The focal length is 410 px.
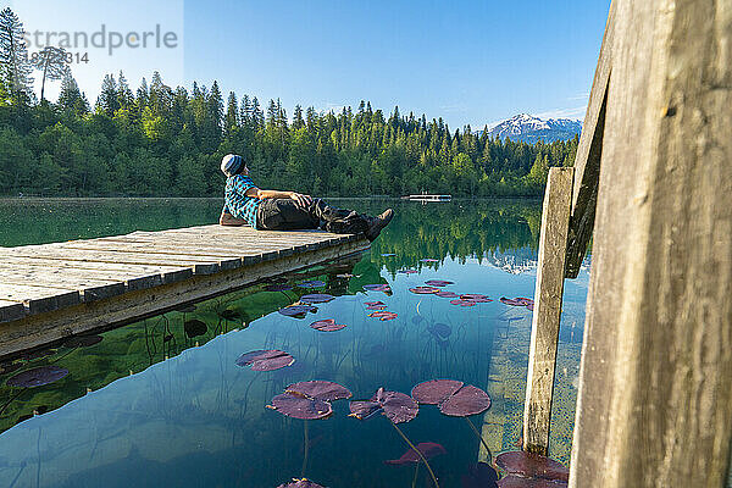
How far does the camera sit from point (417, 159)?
69.7m

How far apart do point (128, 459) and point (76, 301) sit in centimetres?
133

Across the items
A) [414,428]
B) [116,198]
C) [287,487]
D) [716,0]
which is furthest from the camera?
[116,198]

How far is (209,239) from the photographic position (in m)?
5.14

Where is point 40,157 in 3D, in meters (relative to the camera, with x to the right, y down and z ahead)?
(-26.44, -6.99, 33.34)

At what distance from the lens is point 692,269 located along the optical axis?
20.3 inches

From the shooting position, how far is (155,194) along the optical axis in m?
40.3

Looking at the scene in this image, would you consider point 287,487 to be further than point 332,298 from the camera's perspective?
No

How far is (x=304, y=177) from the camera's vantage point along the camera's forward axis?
53.4m

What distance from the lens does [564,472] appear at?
4.74ft

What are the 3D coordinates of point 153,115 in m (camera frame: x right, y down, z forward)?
(-25.85, -15.63, 49.78)

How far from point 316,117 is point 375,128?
1119 centimetres

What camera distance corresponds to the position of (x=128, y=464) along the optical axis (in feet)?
5.04

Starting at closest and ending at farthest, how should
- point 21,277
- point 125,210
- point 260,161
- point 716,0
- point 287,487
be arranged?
point 716,0 < point 287,487 < point 21,277 < point 125,210 < point 260,161

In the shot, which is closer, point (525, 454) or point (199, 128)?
point (525, 454)

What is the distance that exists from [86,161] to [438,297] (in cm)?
4004

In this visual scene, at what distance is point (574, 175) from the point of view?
53.9 inches

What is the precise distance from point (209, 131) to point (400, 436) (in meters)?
57.2

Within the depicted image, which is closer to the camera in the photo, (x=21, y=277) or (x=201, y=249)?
(x=21, y=277)

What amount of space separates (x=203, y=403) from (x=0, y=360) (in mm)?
1174

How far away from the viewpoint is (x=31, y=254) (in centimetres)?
370

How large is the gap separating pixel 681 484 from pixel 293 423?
156 cm

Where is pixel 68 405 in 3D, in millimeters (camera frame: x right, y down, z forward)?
(-1404, 764, 1938)
